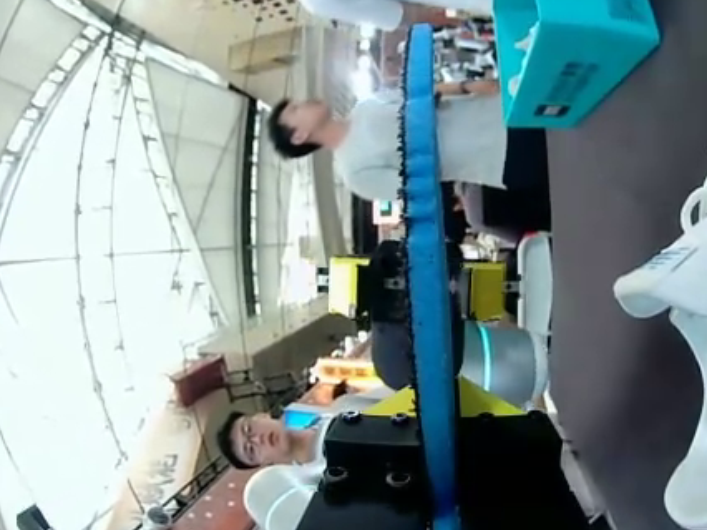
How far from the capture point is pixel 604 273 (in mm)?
436

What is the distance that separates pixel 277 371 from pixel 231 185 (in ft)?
11.931

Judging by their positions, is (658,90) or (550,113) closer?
(658,90)

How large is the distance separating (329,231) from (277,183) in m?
1.526

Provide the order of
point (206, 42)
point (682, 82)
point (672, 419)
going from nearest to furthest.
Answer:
point (682, 82)
point (672, 419)
point (206, 42)

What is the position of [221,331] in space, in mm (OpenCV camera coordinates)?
(-2499, 1207, 6107)

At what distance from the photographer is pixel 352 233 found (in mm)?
7683

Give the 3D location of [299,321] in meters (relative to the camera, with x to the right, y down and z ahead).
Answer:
(-1.151, 1.159, 7.186)

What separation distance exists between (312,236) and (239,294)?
2.006m

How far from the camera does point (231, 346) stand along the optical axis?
237.60 inches

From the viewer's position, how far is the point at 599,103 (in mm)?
391

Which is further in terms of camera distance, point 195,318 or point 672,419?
point 195,318

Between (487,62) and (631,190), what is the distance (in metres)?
4.800

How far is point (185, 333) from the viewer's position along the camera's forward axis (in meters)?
5.341

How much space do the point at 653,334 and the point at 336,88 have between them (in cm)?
734.1

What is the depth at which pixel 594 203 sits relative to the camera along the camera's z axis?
46.5 cm

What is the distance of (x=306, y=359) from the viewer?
284.97 inches

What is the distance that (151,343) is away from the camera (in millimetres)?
4687

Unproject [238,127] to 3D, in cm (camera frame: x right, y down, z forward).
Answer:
(-239.6, -260.0, 626.2)

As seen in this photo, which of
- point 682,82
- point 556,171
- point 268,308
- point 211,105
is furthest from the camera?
point 268,308

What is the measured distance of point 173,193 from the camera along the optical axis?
510.3cm

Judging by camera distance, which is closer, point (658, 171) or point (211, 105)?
point (658, 171)

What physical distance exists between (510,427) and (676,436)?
34.0 cm
